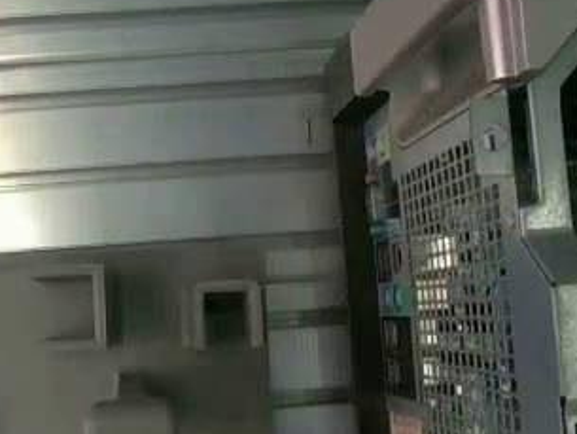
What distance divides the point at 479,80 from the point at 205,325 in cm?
15.1

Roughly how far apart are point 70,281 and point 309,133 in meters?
0.143

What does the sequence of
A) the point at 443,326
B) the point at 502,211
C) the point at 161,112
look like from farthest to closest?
the point at 161,112 → the point at 443,326 → the point at 502,211

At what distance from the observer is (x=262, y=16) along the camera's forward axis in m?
0.397

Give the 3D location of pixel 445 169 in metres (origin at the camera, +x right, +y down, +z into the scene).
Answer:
(0.057, -0.017, 0.293)

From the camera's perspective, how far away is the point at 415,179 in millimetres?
321

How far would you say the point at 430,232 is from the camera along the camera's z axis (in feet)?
1.015

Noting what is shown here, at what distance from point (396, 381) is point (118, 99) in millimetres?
194

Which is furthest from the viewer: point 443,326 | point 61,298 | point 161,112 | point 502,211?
point 161,112

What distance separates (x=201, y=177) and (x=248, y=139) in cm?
3.1

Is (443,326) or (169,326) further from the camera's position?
(169,326)

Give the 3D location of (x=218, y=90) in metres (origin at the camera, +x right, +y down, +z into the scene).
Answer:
(-0.037, -0.064, 0.390)

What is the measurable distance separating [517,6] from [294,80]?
171mm

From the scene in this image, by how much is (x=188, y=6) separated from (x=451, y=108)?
0.548 feet

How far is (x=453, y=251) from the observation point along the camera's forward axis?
290 millimetres

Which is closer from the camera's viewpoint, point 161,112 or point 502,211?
point 502,211

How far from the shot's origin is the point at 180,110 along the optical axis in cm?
38.2

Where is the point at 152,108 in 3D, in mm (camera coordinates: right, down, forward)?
(-69, -54, 379)

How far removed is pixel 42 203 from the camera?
1.186ft

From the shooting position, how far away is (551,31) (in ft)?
0.782

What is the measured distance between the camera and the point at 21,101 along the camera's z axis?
0.367 m

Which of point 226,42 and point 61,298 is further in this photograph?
point 226,42

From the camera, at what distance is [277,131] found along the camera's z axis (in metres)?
0.391
